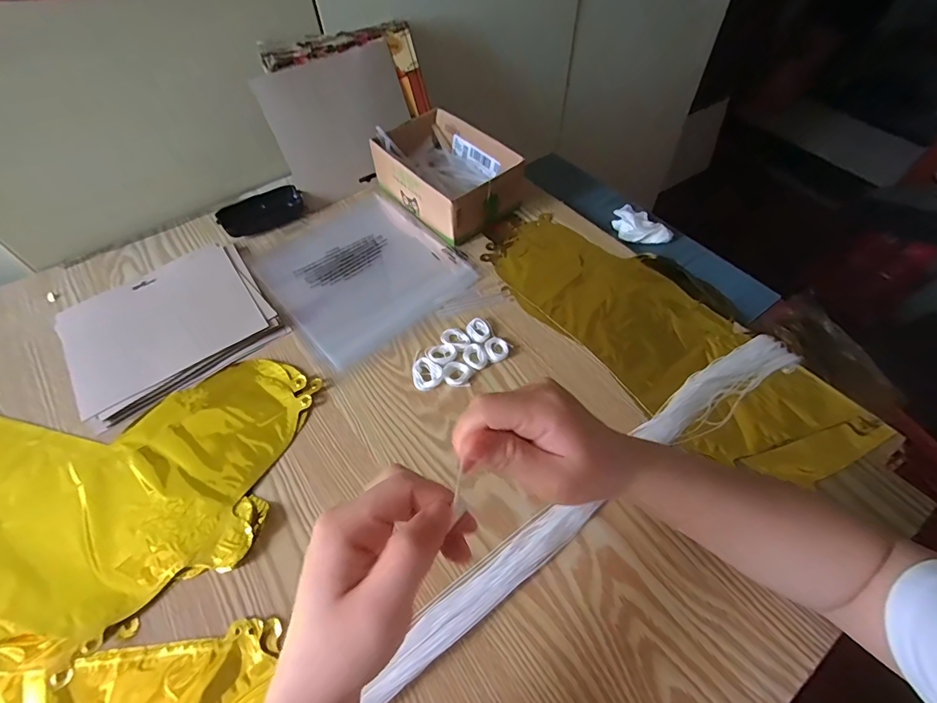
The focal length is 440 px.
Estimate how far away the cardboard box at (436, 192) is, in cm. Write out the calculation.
Opposite edges: (395, 127), (504, 214)
Physical span ≈ 19.2 cm
Span in pixels = √((504 − 395)² + (214 − 127)²) = 139 px
Depth = focal length × physical span / span in pixels = 440 × 19.2 / 139 = 60.8 cm
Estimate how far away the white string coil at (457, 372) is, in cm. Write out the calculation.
Opposite edges: (442, 371), (476, 371)
Physical span ≈ 3.4 cm
Span in pixels = 476 − 442 = 34 px
Depth = focal length × physical span / span in pixels = 440 × 3.4 / 34 = 44.0 cm
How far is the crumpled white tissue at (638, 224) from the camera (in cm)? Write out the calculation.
Opposite edges: (613, 212), (672, 238)
Physical span ≈ 8.6 cm
Span in pixels = √((672 − 613)² + (238 − 212)²) = 64 px
Depth = focal length × physical span / span in pixels = 440 × 8.6 / 64 = 59.1 cm
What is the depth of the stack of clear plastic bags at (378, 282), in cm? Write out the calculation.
Opposite edges: (293, 323), (429, 230)
Physical span ≈ 20.8 cm
Span in pixels = √((429 − 293)² + (323 − 230)²) = 165 px
Depth = focal length × physical span / span in pixels = 440 × 20.8 / 165 = 55.5 cm
